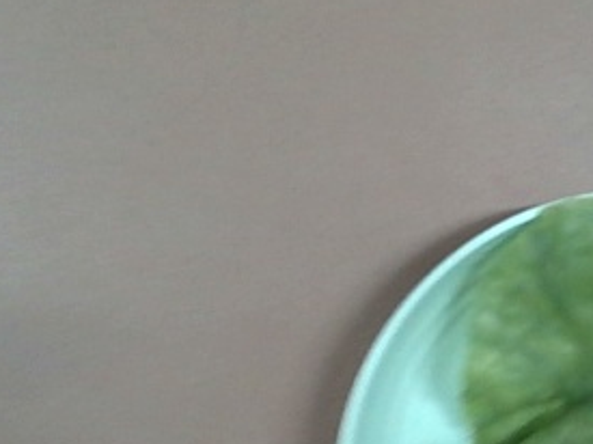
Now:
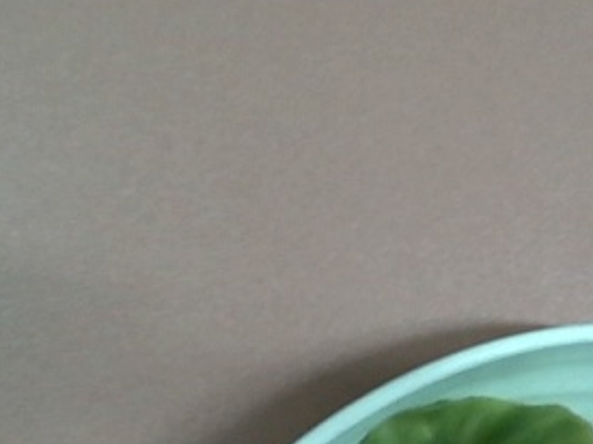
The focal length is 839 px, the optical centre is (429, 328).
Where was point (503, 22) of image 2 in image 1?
[534, 15]
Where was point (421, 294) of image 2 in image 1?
[519, 186]
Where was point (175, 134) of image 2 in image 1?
[369, 130]
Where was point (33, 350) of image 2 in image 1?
[325, 262]
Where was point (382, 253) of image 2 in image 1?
[493, 168]
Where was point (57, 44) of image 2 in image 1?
[297, 97]
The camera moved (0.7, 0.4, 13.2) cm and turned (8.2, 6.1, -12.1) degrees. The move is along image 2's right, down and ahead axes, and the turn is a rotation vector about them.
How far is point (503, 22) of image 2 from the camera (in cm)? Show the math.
Match in image 1: (534, 15)
Lens distortion: small
Without the rotation = (534, 15) rotated by (-8.2, -6.1, 12.1) degrees = (490, 165)
Shift in y = 165 − 22 = 143 px
Pixels from centre = 165 − 328 = -163 px
Depth = (focal length × move down − pixels from centre × move ahead) / shift = (839 × 0.4 − (-163) × 13.2) / 143 = (335.6 − (-2151.6)) / 143 = 2487.2 / 143 = 17.4 cm
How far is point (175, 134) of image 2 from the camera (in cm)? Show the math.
Match in image 1: (369, 130)
Lens distortion: small
Without the rotation = (369, 130) rotated by (-8.2, -6.1, 12.1) degrees = (311, 234)
Shift in x = 311 − 175 = 136 px
Pixels from centre = 311 − 429 = -118 px
Depth = (focal length × move right − pixels from centre × move ahead) / shift = (839 × 0.7 − (-118) × 13.2) / 136 = (587.3 − (-1557.6)) / 136 = 2144.9 / 136 = 15.8 cm
